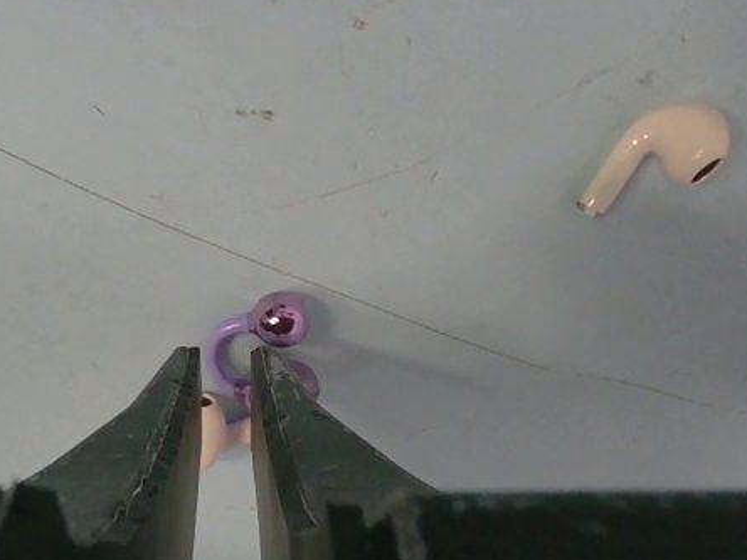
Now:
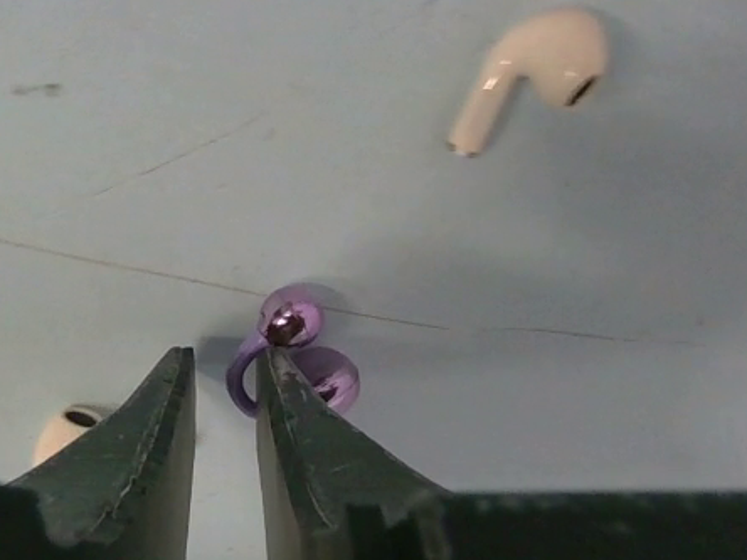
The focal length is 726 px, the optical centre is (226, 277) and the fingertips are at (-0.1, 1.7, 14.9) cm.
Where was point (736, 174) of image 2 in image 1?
out of view
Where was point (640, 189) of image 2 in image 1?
[732, 265]
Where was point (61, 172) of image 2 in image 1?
[257, 185]
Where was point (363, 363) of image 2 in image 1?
[464, 391]
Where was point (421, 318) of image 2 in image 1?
[523, 356]
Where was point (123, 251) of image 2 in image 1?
[291, 260]
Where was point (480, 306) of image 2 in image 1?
[576, 352]
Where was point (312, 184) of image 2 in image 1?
[457, 223]
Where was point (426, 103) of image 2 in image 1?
[565, 167]
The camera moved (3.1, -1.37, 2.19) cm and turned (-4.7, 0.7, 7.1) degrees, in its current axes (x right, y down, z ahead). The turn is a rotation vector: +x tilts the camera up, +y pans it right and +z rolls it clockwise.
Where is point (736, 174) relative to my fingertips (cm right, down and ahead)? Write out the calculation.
In image 1: out of view, so can't triangulate
Depth ≈ 15.7 cm
Right of the camera ≈ 11.2 cm
Down from the camera ≈ -2.3 cm
Offset = (right, down, depth) - fingertips = (11.2, -2.3, 15.7) - (-0.1, 1.7, 14.9) = (11.3, -4.0, 0.8) cm
Between the fingers? no
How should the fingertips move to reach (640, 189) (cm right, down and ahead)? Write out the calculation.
In image 1: (732, 265)
Lens distortion: small
Corrected for the turn = (732, 265) rotated by (4.7, -0.7, -7.1) degrees = (714, 144)
Disparity in x = 714 - 640 = 74 px
Pixels from centre = 714 - 226 = 488 px
Depth = (focal length × move right - pixels from centre × move ahead) / disparity = (726 × 3.1 - 488 × 2.19) / 74 = (2250.6 - 1068.72) / 74 = 1181.88 / 74 = 16.0 cm
Right of the camera ≈ 9.3 cm
Down from the camera ≈ -2.0 cm
Offset = (right, down, depth) - fingertips = (9.3, -2.0, 16.0) - (-0.1, 1.7, 14.9) = (9.4, -3.7, 1.1) cm
Between the fingers? no
